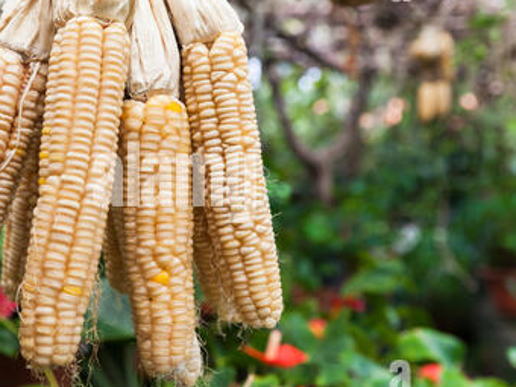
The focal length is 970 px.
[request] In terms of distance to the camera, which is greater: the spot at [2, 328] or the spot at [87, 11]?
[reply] The spot at [2, 328]
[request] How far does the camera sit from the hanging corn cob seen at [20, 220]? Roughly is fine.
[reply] 0.52 metres
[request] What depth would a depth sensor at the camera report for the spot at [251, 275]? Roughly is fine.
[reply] 0.50 metres
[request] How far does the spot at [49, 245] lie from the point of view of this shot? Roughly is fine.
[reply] 0.48 metres
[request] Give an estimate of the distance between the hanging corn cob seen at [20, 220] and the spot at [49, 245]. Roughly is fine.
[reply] 0.04 metres
